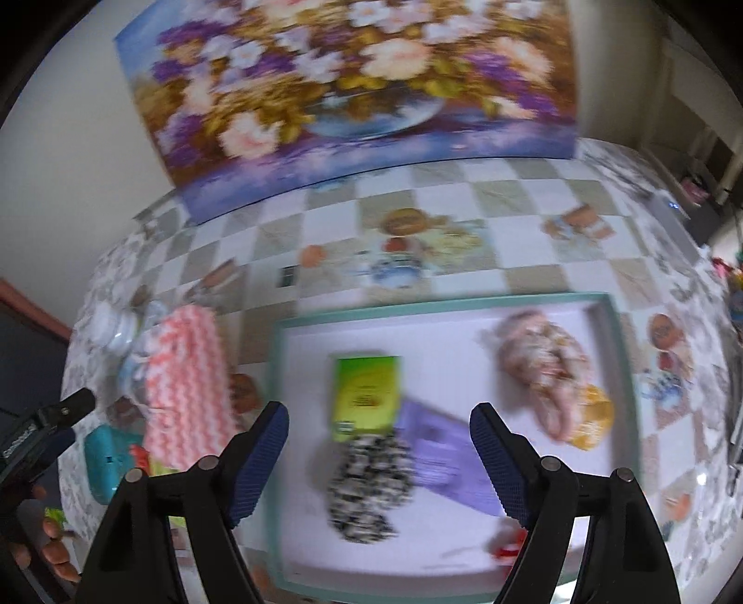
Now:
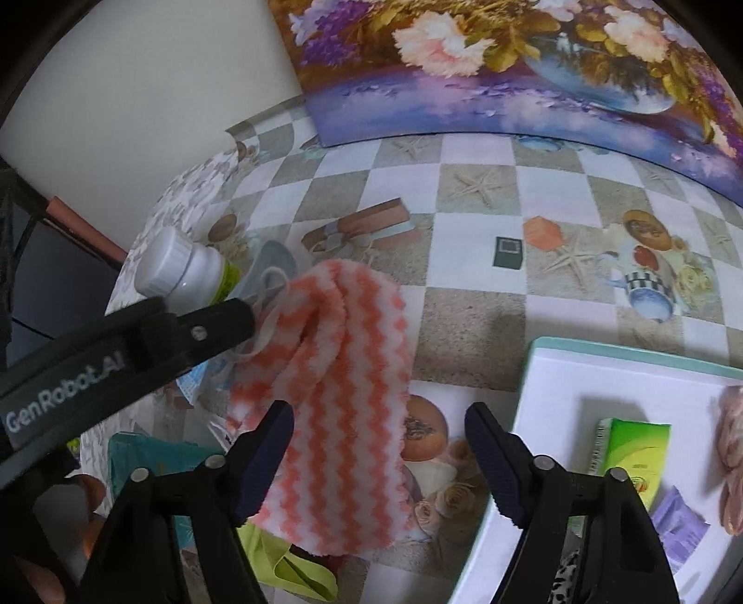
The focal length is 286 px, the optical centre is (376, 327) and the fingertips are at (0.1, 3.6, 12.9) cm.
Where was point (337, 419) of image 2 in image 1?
[185, 404]
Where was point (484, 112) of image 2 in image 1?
[286, 176]
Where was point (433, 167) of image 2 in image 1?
[254, 229]
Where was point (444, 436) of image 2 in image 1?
[255, 394]
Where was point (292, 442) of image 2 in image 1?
[165, 422]
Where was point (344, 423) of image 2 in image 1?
[188, 406]
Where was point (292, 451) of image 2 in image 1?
[166, 427]
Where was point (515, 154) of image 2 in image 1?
[306, 201]
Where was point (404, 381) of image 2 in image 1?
[223, 371]
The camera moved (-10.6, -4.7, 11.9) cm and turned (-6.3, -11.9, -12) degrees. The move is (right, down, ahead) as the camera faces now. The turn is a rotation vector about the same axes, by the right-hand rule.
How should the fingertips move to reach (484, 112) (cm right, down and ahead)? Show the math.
In image 1: (286, 176)
Lens distortion: too large to triangulate
Depth by eye ≈ 19.9 cm
Right of the camera ≈ 10.2 cm
Down from the camera ≈ -20.3 cm
From the fingertips = (right, down, depth) − fingertips = (10.2, -20.3, 19.9) − (0.1, 3.6, 12.9) = (10.1, -23.9, 7.0) cm
Between the fingers? no
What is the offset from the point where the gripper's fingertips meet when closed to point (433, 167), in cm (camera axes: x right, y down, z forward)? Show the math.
In image 1: (254, 229)
Lens distortion: too large to triangulate
Depth by eye ≈ 21.9 cm
Right of the camera ≈ 5.0 cm
Down from the camera ≈ -14.0 cm
From the fingertips = (right, down, depth) − fingertips = (5.0, -14.0, 21.9) − (0.1, 3.6, 12.9) = (4.9, -17.6, 9.0) cm
Between the fingers? no
